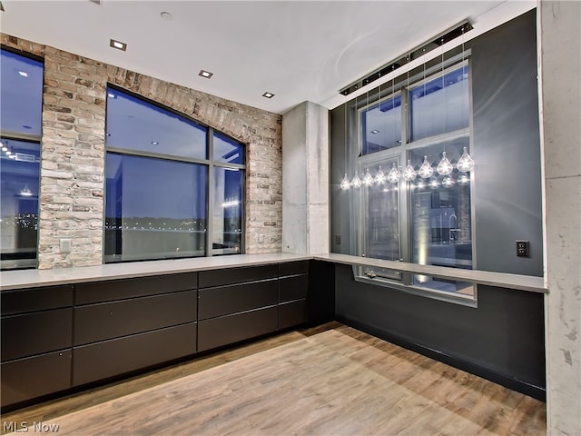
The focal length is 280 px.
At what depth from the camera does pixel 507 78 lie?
2.48 m

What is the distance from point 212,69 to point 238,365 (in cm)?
321

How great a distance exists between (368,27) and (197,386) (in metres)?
3.53

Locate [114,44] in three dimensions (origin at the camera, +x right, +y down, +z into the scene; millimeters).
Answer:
(-1711, -1694, 2715)

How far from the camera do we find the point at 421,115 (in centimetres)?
326

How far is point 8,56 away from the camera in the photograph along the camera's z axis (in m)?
2.77

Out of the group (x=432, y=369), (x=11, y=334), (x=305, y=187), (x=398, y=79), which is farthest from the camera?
(x=305, y=187)

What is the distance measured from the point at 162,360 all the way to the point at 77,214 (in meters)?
1.72

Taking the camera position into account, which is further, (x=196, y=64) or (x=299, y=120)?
(x=299, y=120)

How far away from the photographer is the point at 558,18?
5.87ft

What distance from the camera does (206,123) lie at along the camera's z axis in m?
3.90

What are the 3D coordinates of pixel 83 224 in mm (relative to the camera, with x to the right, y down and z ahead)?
(-2178, 71, 2926)

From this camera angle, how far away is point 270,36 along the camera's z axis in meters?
2.59

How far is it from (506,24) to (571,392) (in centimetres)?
291

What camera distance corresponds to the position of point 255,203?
4.26 meters

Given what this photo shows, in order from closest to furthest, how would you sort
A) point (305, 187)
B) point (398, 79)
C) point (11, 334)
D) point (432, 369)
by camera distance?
point (11, 334), point (432, 369), point (398, 79), point (305, 187)

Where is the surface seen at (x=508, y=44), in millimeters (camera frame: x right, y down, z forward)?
(1948, -1543, 2486)

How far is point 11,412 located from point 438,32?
15.5 ft

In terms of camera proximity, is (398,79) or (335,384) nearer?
(335,384)

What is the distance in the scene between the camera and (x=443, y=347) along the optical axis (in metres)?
2.88

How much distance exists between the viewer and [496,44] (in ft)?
8.41

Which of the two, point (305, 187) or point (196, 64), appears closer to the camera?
point (196, 64)

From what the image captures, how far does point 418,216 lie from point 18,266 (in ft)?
13.8
